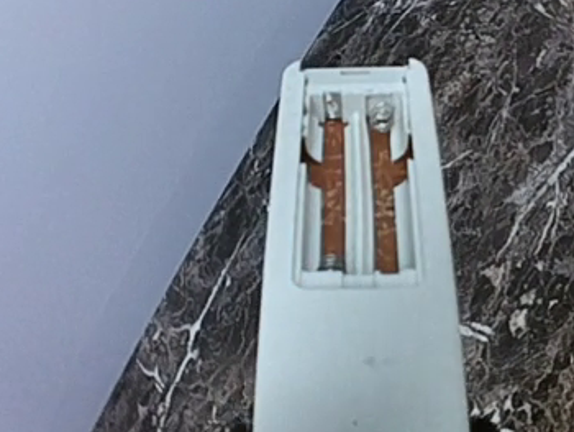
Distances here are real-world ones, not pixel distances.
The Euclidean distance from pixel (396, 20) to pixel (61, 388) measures 21.1 inches.
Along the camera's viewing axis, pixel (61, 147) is 21.0 inches out.
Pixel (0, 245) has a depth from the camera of 20.7 inches.
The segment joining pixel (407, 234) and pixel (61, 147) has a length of 19.7 inches.
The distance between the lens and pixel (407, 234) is 4.1 inches.
